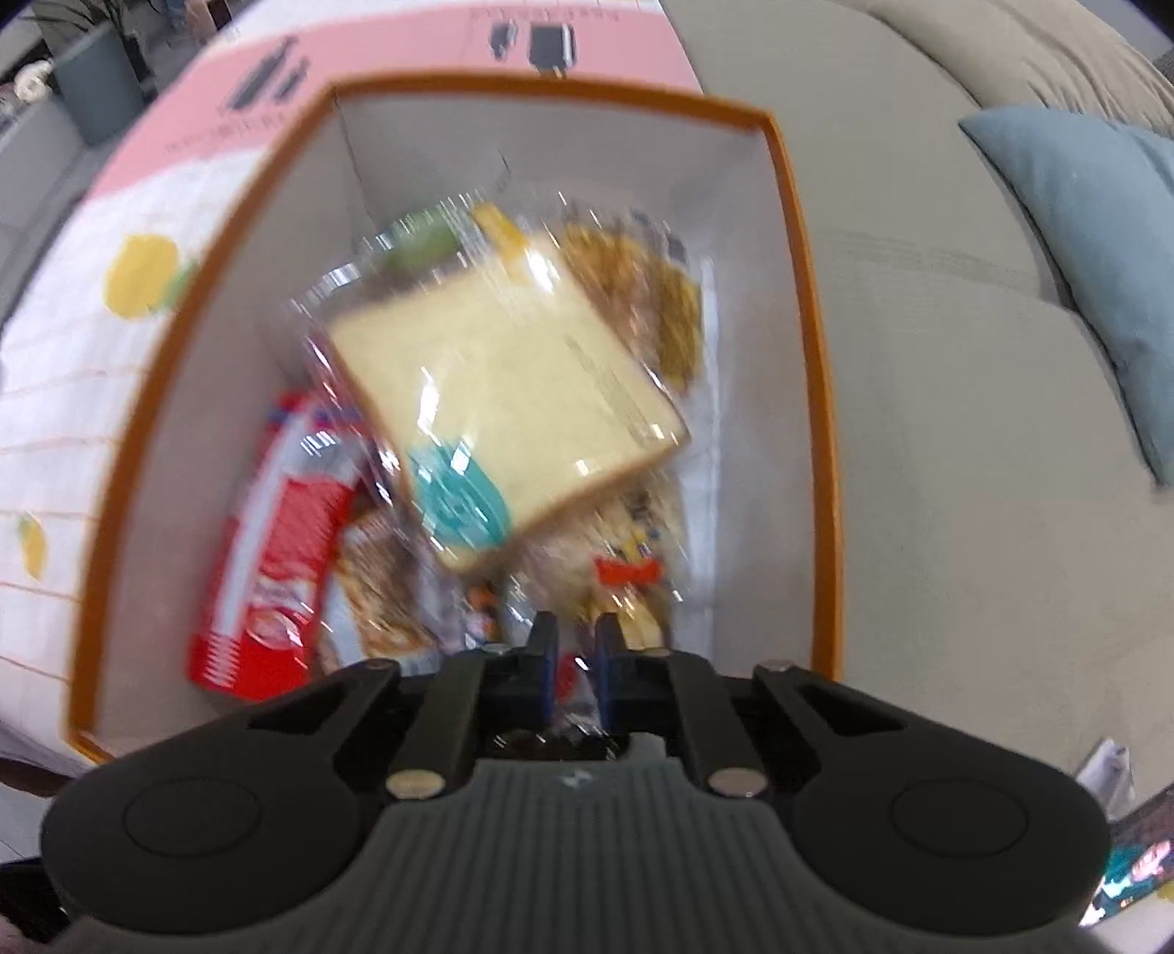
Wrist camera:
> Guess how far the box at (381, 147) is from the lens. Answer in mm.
The camera is 232mm from the box at (381, 147).
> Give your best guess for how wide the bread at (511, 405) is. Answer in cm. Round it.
9cm, roughly.
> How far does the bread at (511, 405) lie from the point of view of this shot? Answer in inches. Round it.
Somewhere near 8in.
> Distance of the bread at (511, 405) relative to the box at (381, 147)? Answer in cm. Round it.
17cm or so.
